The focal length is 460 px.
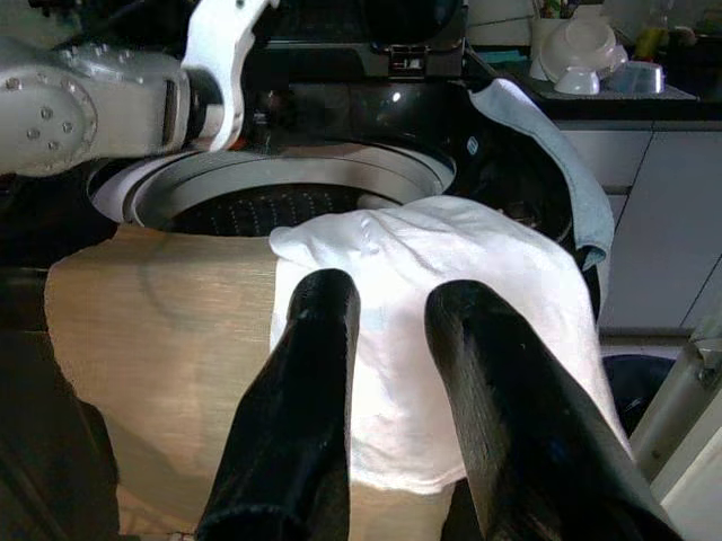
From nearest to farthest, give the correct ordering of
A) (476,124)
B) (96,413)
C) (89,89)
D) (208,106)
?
(89,89) < (208,106) < (96,413) < (476,124)

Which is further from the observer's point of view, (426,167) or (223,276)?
(426,167)

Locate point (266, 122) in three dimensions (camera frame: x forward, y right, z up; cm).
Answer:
(63.3, -12.6, 19.8)

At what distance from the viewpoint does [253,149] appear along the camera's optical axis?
2.278 ft

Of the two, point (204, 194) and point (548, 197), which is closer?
point (548, 197)

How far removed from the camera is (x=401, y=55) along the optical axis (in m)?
0.56

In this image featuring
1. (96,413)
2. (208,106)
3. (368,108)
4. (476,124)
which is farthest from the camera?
(368,108)

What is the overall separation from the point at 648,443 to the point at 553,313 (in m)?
0.13

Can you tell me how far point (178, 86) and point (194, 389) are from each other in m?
0.21

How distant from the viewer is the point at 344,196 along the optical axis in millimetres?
746

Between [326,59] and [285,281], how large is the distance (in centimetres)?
39.6

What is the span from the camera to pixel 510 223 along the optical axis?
306 mm

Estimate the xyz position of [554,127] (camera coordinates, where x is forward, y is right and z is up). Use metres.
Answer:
(0.374, 0.164, 0.113)

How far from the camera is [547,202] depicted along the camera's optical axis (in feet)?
1.07

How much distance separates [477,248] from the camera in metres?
0.29

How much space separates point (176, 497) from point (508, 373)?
41.3 centimetres

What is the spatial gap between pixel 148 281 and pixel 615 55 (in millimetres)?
1257

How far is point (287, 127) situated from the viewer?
0.64m

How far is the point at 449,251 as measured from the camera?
0.29 m

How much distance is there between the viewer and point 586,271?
0.29 metres

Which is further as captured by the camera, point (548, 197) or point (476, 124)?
point (476, 124)

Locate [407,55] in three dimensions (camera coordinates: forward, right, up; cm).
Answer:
(55.6, 6.2, 25.6)

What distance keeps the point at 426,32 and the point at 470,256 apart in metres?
0.37
